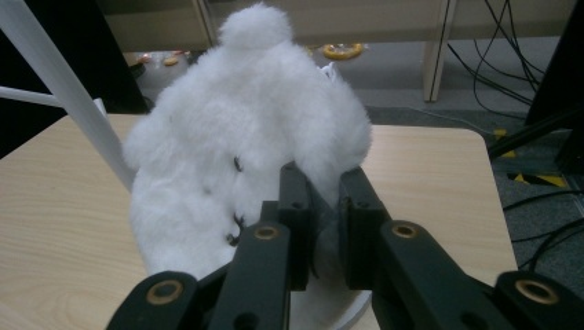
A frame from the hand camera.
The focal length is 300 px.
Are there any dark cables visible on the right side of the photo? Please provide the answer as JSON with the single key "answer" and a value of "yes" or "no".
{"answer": "yes"}
Taking depth into account, what's the distance between the plush at (234, 138) and the point at (115, 212)? Reply in plain English.
Around 34.9cm, point to point.
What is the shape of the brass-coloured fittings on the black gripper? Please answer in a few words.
Round, like rings
How far back from the lens is the point at (401, 24)? Reply in plain English.
I'd say 141.4cm.
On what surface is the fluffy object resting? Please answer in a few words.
A light wood-coloured tabletop
I want the one farther from the camera, the point at (115, 212) or the plush at (234, 138). Reply in plain English.
I'd go with the point at (115, 212).
